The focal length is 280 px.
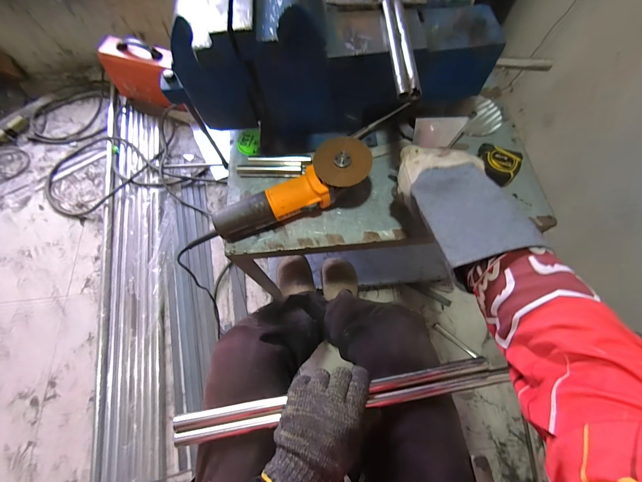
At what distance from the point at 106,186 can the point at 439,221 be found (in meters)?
1.391

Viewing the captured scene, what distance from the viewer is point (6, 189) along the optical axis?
1.188 meters

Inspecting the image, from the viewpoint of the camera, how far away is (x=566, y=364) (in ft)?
0.754

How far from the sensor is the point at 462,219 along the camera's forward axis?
0.320 meters

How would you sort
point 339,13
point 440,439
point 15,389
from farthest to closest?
point 15,389 → point 339,13 → point 440,439

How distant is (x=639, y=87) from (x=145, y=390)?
1.618 metres

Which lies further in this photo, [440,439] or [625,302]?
[625,302]

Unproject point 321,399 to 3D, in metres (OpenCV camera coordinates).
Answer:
(0.001, 0.198, 0.344)

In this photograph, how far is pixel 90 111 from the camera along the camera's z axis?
4.263ft

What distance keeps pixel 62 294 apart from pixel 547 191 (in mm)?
1792

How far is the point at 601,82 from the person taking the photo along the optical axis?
78.6 centimetres

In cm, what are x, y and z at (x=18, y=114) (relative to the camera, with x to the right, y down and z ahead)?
(-136.7, -57.3, 124.9)

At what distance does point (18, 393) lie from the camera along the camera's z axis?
911mm

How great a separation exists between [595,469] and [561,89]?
1150 millimetres

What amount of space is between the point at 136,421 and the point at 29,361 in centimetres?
46.9

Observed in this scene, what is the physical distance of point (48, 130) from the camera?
126.8 cm

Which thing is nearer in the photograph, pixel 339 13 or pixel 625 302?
pixel 339 13

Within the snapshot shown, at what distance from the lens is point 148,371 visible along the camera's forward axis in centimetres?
91.3

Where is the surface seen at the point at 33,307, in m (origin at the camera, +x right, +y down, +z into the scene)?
(-1.049, 0.244, 1.009)

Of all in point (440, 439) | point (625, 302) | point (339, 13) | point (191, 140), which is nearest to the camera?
point (440, 439)

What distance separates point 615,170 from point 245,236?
3.224 feet

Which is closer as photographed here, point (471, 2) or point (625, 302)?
point (471, 2)

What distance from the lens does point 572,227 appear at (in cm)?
88.7
